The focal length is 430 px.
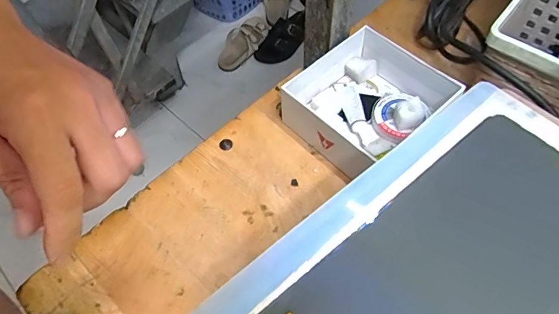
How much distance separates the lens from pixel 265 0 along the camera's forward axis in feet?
4.981

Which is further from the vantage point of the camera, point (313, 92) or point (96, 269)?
point (313, 92)

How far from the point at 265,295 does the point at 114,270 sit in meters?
0.188

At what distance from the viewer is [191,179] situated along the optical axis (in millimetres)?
345

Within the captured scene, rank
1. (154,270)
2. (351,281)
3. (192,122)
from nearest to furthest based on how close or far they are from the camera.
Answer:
(351,281)
(154,270)
(192,122)

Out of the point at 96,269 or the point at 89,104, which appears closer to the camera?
the point at 89,104

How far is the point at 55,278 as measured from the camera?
0.306m

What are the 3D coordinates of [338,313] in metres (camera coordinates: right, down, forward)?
(0.023, 0.060, 0.164)

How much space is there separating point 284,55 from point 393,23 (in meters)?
0.928

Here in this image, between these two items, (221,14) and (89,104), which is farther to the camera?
(221,14)

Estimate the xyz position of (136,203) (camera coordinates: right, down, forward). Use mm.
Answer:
(-112, 37, 337)

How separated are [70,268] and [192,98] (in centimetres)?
104.5

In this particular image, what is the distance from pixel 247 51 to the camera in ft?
4.496

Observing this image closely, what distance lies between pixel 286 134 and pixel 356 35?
104mm

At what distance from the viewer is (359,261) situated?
17.1 centimetres

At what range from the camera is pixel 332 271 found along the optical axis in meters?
0.167

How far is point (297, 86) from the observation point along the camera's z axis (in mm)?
355

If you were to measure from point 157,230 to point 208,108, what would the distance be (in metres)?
0.997

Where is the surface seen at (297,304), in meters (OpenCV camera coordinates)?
(0.007, 0.055, 0.160)

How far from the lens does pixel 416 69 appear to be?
0.347 m

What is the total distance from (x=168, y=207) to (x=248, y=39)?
1.128 m

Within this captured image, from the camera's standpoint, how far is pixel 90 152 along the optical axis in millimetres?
231

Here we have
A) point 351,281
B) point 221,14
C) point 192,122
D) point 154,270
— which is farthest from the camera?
point 221,14
